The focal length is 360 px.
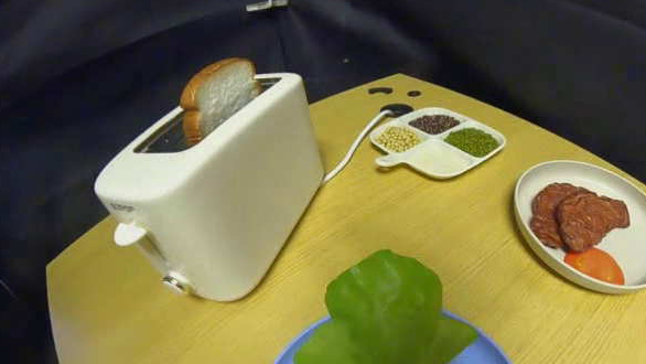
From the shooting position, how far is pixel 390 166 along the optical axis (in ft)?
1.482

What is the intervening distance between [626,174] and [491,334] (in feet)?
1.251

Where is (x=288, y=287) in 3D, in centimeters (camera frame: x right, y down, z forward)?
(-3.6, 11.6, 34.1)

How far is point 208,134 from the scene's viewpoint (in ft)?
1.008

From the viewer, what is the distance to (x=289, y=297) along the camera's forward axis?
33.0 cm

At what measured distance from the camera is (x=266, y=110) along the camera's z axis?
32.1cm

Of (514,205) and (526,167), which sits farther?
(526,167)

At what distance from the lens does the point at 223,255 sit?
30.0 cm

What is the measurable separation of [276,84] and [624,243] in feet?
1.379

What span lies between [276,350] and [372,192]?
0.783 feet

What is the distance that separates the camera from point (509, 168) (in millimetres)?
438

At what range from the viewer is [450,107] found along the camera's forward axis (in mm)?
606

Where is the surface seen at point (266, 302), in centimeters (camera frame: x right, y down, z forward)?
(-5.9, 12.9, 33.0)

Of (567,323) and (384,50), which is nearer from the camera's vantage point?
(567,323)

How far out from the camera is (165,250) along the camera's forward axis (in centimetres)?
27.8

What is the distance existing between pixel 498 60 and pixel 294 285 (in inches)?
21.87

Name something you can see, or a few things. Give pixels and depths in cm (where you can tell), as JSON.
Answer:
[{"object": "tomato slice", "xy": [594, 265], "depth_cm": 27.5}, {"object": "leafy greens", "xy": [385, 339]}]

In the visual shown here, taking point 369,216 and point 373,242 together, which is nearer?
point 373,242
